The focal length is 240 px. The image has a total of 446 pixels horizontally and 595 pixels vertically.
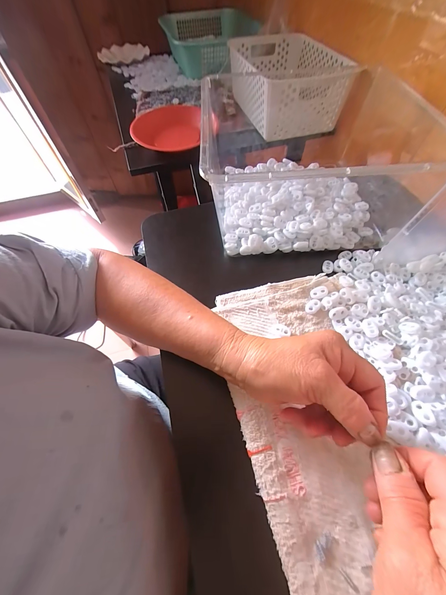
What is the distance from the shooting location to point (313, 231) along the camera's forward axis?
1.172 feet

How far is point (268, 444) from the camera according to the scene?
22.7 cm

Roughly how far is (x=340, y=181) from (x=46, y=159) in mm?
1644

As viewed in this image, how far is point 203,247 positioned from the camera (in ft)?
1.233

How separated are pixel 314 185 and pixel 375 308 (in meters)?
0.244

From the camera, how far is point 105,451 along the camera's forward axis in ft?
0.634

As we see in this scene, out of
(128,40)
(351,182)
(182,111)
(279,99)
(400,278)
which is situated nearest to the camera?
(400,278)

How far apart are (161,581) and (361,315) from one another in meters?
0.326

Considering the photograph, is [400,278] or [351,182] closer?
[400,278]

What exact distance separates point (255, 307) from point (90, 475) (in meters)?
0.229

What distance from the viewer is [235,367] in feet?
0.657

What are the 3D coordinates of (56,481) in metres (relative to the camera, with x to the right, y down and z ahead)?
(-0.112, 0.123, 0.157)

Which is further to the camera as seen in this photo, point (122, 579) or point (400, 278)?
point (400, 278)

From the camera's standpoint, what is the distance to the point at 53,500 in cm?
15.1

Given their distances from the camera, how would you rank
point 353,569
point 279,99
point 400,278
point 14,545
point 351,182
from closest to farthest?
point 14,545
point 353,569
point 400,278
point 351,182
point 279,99

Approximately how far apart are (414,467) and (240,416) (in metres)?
0.140

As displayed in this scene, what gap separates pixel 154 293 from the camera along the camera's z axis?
25.6cm

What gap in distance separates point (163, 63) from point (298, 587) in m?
1.187

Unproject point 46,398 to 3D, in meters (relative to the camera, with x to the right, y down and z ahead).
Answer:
(-0.134, 0.077, 0.178)

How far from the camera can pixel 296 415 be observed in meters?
0.208

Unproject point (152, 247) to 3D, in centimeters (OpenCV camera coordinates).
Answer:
(-11.3, -8.1, 38.1)

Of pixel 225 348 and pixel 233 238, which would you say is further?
pixel 233 238

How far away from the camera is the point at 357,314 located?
0.959 ft
